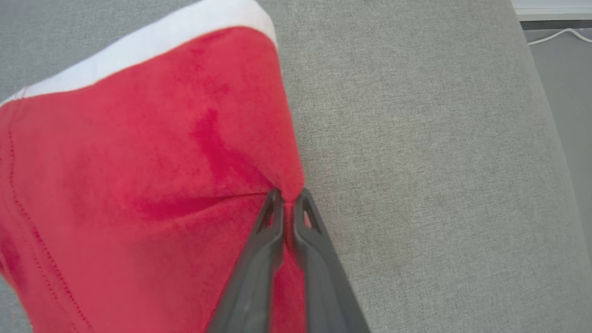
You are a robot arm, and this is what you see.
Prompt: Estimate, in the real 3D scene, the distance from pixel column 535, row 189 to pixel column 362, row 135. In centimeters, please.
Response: They're about 14.8 centimetres apart.

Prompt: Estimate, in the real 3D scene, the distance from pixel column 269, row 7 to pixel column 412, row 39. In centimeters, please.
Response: They're about 12.0 centimetres apart.

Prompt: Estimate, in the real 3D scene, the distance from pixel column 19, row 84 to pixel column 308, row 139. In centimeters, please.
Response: They're about 22.0 centimetres apart.

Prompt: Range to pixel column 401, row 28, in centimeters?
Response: 20.8 centimetres from the camera.

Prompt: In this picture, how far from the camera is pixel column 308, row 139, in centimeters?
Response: Roughly 17.9 centimetres from the viewpoint.

